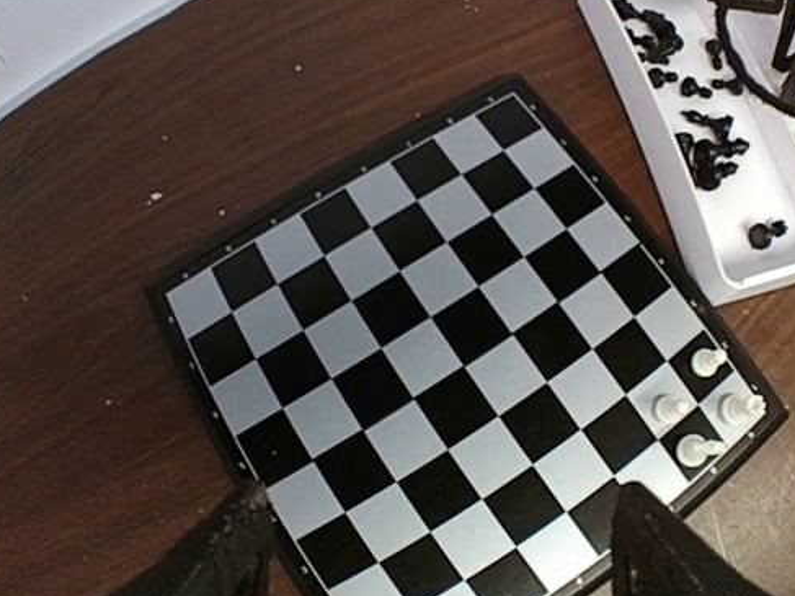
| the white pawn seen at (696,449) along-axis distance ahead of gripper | 12.4 centimeters |
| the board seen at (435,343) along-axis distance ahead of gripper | 17.7 centimeters |
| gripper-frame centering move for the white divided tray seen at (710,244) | Right: 15.1 centimeters, down: 3.9 centimeters |
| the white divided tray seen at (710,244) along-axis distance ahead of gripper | 19.5 centimeters |
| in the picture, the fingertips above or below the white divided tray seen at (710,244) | Below |
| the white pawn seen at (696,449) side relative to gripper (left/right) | Right |
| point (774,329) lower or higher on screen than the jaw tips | Higher |
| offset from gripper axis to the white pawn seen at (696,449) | Right: 13.6 centimeters, down: 12.7 centimeters |
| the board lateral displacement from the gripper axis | Left: 0.5 centimeters |
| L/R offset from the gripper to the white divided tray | Right: 15.1 centimeters |
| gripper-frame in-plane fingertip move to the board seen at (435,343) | Left: 0.5 centimeters, down: 8.9 centimeters |
